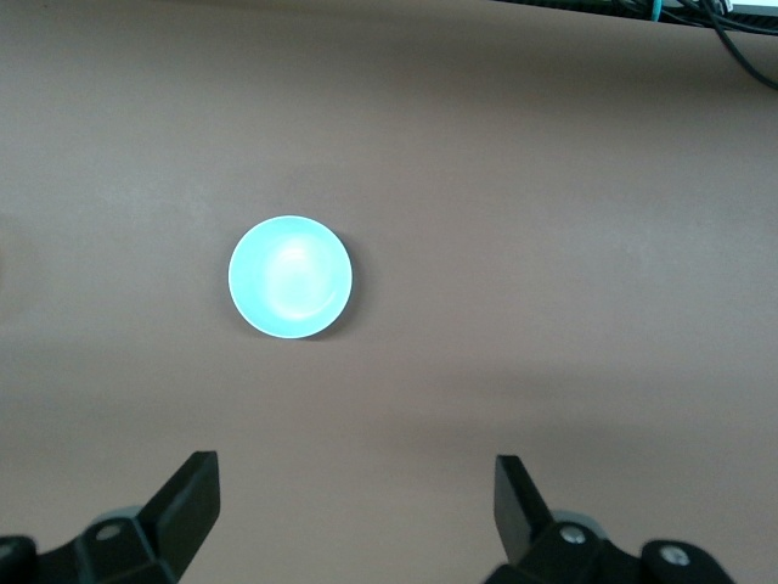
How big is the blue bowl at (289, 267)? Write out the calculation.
True size ≈ 12.4 cm
Edges: (290, 215), (290, 337)
Size in pixels = 337 − 215 = 122 px
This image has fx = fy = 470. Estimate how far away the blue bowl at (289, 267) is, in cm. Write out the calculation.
Depth = focal length × true size / size in pixels = 470 × 12.4 / 122 = 47.8 cm
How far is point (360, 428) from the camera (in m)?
0.505
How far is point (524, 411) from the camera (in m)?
0.510
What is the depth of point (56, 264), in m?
0.491
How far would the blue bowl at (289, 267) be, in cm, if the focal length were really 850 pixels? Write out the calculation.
Depth = focal length × true size / size in pixels = 850 × 12.4 / 122 = 86.4 cm
